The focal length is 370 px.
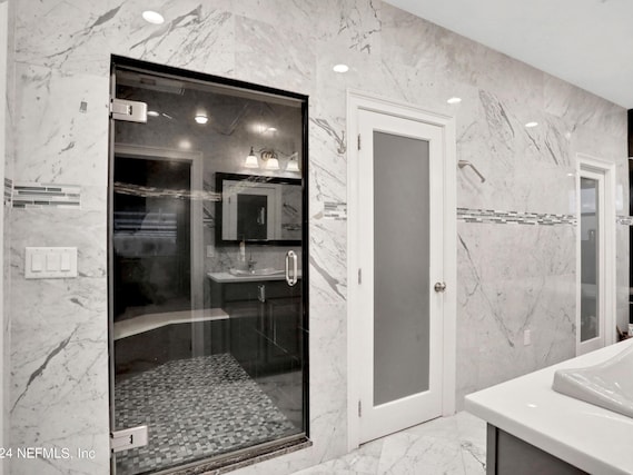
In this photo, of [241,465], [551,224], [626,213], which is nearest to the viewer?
[241,465]

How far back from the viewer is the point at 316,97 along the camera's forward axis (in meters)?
2.07

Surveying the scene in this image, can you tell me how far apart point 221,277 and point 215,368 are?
0.46 metres

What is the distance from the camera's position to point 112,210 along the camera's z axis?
1640 mm

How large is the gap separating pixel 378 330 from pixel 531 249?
5.57 ft

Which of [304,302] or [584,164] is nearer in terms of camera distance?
[304,302]

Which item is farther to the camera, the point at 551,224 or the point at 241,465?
the point at 551,224

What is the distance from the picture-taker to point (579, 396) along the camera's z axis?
918mm

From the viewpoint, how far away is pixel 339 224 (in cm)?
214

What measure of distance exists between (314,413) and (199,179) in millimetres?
1382

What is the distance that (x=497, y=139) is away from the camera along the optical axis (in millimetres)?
2899

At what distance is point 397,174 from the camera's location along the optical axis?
2.41 metres

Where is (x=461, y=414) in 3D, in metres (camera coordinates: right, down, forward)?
(1.04, 1.27, 2.64)

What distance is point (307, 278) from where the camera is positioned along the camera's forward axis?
2063 mm

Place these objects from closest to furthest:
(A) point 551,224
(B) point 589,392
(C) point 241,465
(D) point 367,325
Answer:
(B) point 589,392, (C) point 241,465, (D) point 367,325, (A) point 551,224

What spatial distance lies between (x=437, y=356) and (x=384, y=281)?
71cm

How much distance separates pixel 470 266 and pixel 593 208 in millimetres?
2149

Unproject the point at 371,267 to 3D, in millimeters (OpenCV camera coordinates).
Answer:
(338, 186, 2295)

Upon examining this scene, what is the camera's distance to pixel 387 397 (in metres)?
2.37

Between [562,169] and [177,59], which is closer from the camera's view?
[177,59]

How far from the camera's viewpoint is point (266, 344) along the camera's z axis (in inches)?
80.3

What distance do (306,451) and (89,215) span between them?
1.60 m

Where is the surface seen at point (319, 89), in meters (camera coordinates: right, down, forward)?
(0.02, -0.83, 2.09)
